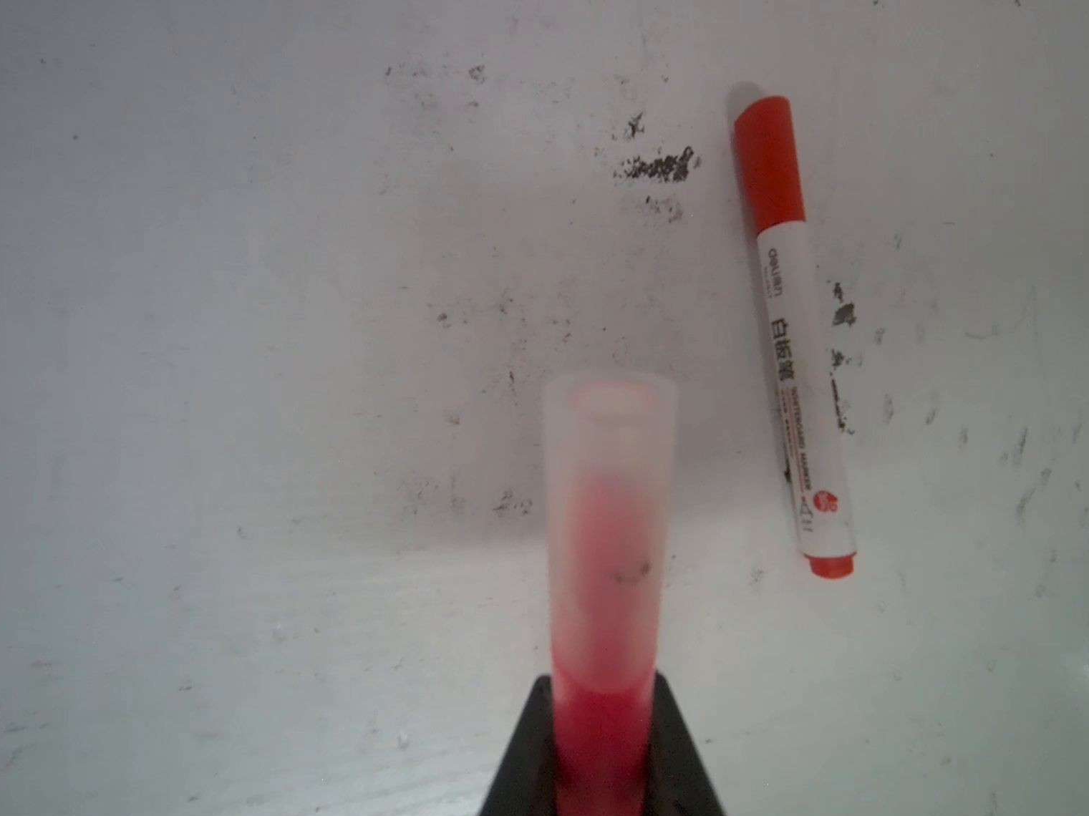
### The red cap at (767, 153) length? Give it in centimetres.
3.8 centimetres.

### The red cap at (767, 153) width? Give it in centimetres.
1.7 centimetres.

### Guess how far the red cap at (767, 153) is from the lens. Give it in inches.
6.1 inches.

